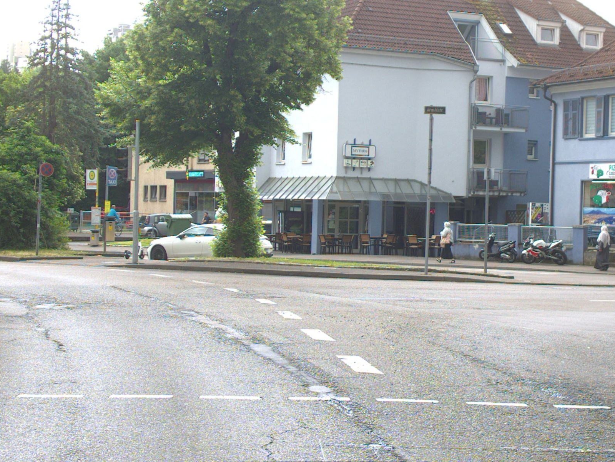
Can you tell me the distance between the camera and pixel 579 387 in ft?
39.4

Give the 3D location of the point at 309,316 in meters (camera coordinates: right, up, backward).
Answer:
(0.03, -1.23, -19.08)

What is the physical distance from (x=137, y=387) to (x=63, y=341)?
3.94 m

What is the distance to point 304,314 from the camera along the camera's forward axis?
19.3 m

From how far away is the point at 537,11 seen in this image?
62.4m

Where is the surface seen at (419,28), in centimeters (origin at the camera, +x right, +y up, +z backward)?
(500, 899, -5888)

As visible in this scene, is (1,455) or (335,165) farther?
(335,165)

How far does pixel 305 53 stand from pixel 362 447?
31.0 metres

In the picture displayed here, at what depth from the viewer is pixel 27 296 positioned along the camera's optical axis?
71.9 feet

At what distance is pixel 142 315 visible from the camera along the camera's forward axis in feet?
60.4

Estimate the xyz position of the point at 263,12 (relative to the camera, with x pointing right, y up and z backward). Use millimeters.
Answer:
(-1186, 5859, -35529)

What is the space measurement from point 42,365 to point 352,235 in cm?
4521

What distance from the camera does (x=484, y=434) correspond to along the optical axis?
913 centimetres

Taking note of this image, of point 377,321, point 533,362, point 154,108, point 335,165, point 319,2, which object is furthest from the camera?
point 335,165

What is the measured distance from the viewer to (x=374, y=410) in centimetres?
1016

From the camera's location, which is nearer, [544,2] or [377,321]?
[377,321]

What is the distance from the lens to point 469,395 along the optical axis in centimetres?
1110

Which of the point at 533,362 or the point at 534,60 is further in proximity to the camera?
the point at 534,60

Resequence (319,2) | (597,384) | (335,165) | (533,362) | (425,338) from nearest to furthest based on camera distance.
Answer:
(597,384) → (533,362) → (425,338) → (319,2) → (335,165)

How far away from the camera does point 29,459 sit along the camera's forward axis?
7899mm

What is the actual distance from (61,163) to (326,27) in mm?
11005

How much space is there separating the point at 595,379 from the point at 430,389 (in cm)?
212

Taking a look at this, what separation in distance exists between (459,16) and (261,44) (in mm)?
25073
